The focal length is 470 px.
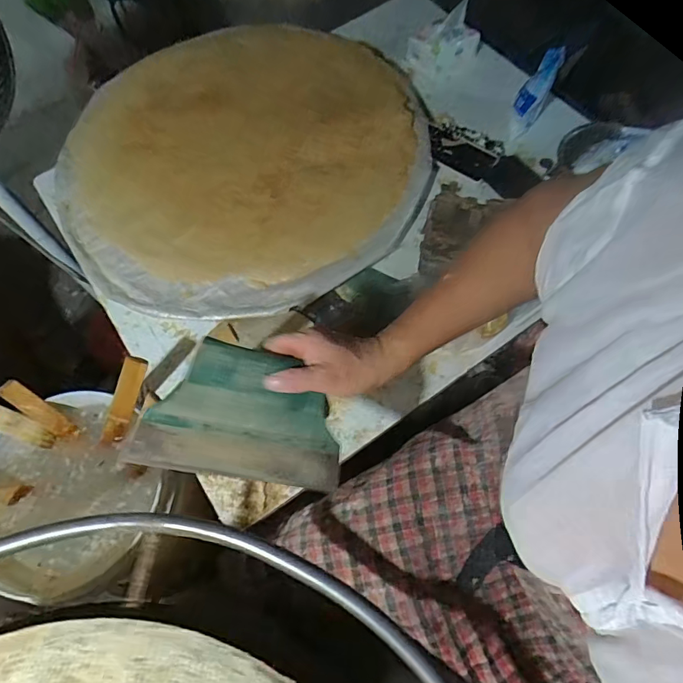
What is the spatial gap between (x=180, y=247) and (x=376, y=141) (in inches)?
15.32

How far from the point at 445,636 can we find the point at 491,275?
40.0cm

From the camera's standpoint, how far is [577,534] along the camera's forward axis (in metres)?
0.30

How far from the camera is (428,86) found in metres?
0.99

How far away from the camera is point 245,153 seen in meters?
0.86

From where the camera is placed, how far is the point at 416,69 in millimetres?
1018

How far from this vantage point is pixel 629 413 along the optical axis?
24.7cm

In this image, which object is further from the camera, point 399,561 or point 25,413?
point 25,413

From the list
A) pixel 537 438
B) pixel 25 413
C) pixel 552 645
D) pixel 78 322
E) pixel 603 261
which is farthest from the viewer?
pixel 78 322

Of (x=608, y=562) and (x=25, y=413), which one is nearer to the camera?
(x=608, y=562)

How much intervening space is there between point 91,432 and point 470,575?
594mm

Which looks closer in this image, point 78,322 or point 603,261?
point 603,261

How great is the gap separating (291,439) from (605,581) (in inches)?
10.91

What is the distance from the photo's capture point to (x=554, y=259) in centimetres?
33.3

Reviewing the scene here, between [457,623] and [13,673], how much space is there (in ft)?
1.43

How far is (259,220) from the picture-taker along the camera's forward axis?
81.7 centimetres

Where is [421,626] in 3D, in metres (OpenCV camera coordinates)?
(0.088, 0.313, 0.521)

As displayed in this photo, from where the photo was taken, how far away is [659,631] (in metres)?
0.26

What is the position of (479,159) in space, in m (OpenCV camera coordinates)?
(0.258, -0.340, 0.886)

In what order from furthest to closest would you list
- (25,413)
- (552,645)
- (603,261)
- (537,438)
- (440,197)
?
(440,197)
(25,413)
(552,645)
(537,438)
(603,261)

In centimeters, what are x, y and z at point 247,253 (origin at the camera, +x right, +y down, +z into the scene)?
(-15.7, -14.7, 79.4)

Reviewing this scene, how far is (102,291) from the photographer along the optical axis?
777 millimetres

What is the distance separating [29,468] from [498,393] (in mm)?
696
